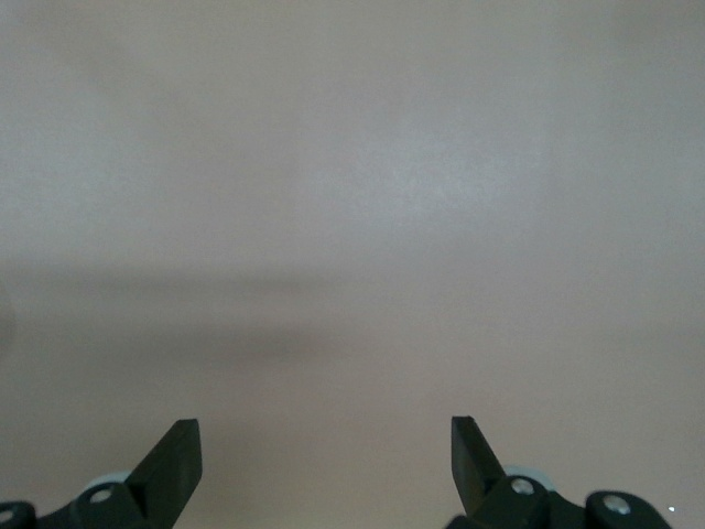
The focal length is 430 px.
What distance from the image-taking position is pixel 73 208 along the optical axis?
1.915 ft

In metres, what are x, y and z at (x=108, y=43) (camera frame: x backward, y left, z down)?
(-0.558, 0.327, -0.295)

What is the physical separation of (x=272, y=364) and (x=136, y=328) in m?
0.201

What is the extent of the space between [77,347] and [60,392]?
7.5 centimetres

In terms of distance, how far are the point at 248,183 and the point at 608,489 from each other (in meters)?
0.694

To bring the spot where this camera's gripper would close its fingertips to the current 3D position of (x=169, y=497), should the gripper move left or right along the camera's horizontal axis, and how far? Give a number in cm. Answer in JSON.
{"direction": "left", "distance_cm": 4.6}

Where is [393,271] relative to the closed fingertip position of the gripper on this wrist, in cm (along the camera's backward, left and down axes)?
(-43.2, -6.4, -5.2)

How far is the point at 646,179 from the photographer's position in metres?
0.580

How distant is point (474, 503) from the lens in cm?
12.0

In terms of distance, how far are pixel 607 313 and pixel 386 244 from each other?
33.2 centimetres

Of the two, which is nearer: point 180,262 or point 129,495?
point 129,495

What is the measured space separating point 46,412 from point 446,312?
1.969ft

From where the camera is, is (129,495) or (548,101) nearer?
(129,495)

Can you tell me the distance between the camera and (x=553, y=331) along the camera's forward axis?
606 millimetres

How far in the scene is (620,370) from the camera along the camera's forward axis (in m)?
0.613

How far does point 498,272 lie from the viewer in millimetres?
596

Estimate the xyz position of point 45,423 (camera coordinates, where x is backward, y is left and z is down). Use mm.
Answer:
(-621, 455, 232)

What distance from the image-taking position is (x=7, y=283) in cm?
59.6

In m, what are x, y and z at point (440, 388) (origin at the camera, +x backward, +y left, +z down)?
(-0.615, -0.122, 0.177)

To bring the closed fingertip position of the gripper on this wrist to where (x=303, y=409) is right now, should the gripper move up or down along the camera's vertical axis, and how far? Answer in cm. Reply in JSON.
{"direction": "down", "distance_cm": 14.8}

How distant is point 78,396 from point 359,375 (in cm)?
41.1

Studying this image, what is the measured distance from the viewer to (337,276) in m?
0.596

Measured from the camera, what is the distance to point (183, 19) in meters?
0.556

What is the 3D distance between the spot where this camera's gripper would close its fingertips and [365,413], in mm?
482

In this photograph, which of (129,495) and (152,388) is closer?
(129,495)
